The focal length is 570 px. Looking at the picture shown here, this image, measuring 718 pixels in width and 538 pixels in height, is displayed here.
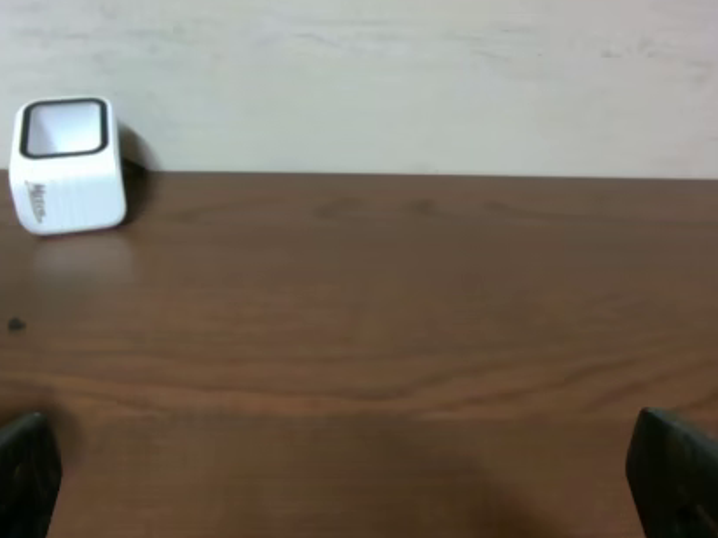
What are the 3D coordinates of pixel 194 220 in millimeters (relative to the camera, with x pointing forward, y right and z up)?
(509, -149, 44)

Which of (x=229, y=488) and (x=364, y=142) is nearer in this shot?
(x=229, y=488)

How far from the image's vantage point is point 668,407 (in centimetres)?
33.5

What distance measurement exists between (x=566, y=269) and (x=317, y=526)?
29.7 cm

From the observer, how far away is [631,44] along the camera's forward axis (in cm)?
55.4

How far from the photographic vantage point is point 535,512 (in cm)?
27.2

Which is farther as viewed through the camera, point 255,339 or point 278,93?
point 278,93

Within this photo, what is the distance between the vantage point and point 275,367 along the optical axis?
13.77 inches

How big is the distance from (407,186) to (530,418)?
0.32 meters

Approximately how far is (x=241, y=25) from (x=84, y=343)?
33.4 centimetres

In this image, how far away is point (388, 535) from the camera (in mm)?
258

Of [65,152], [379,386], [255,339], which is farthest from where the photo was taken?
[65,152]

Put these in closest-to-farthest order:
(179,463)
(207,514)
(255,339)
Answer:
(207,514)
(179,463)
(255,339)

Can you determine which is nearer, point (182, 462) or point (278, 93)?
point (182, 462)

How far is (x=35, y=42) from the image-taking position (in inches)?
20.86

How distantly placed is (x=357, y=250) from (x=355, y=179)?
0.15 meters

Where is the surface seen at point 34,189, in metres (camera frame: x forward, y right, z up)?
(0.448, -0.265, 0.065)

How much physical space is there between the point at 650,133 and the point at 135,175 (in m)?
0.55

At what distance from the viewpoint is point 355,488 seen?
27.9 cm

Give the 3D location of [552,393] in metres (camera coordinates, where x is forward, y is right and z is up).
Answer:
(0.340, 0.114, -0.073)

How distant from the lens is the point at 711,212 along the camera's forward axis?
1.837ft

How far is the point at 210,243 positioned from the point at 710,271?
410mm

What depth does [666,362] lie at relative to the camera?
36.9 centimetres
